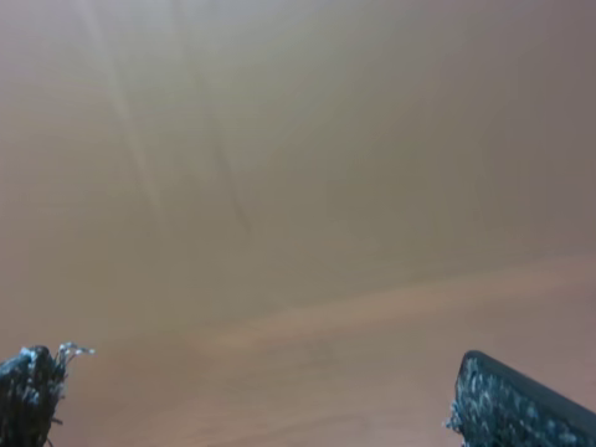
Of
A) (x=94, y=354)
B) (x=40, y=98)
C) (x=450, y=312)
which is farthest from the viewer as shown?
(x=94, y=354)

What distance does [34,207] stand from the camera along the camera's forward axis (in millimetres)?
686

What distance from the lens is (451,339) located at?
0.497 metres

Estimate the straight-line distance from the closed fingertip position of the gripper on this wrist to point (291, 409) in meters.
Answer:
0.402

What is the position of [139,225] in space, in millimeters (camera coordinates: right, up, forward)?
(-275, -3, 677)

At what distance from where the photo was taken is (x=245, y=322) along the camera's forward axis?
0.676m

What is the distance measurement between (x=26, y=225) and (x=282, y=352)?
0.525 m

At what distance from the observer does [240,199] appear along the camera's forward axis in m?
0.648

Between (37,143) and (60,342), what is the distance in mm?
396

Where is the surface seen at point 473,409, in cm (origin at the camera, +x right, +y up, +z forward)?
(3.8, -4.0, 9.0)

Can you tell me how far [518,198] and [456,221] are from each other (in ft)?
0.295

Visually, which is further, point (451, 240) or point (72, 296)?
point (72, 296)

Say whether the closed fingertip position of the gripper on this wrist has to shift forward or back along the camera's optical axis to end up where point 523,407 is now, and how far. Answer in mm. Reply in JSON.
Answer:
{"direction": "back", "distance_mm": 20}

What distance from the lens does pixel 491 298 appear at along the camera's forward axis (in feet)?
1.823

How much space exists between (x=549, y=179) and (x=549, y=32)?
7.64 inches

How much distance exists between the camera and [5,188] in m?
0.679

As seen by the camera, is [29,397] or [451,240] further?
[451,240]

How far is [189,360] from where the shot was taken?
1.997 feet

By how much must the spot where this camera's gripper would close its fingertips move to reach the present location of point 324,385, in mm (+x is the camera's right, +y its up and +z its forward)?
(39, -157, 386)

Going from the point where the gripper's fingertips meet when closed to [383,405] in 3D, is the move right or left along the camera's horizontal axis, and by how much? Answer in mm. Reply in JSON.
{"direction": "right", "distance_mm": 96}

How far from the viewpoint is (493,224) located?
62.4cm

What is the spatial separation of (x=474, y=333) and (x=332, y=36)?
429mm

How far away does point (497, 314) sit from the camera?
1.700 ft

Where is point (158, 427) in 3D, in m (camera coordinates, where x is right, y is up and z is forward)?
(-0.173, -0.253, 0.483)

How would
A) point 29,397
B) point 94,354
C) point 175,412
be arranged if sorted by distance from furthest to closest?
point 94,354 → point 175,412 → point 29,397

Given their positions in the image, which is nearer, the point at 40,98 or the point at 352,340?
the point at 352,340

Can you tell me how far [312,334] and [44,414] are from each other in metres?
0.522
